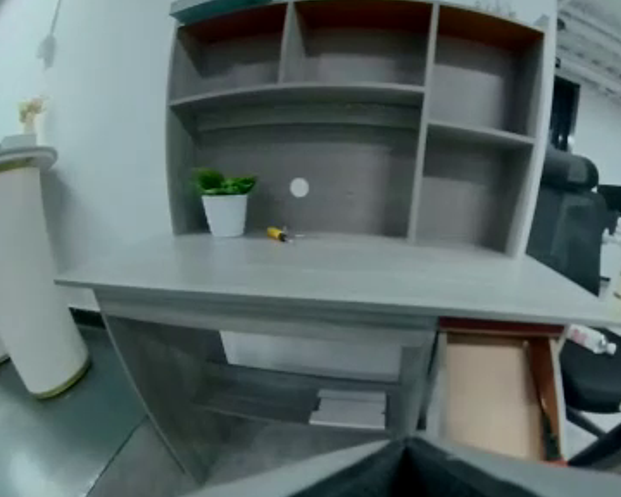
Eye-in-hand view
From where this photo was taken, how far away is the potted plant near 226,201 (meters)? Roughly 0.644 meters from the viewpoint.
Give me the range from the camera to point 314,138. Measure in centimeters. Roughly 70.5 centimeters from the viewpoint.
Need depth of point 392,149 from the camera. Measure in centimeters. About 65.4 centimeters from the camera.
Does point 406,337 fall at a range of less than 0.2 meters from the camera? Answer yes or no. No.
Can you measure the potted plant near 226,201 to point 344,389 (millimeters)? I get 581 millimeters.
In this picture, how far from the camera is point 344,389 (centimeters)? It's about 67.3 centimeters away.
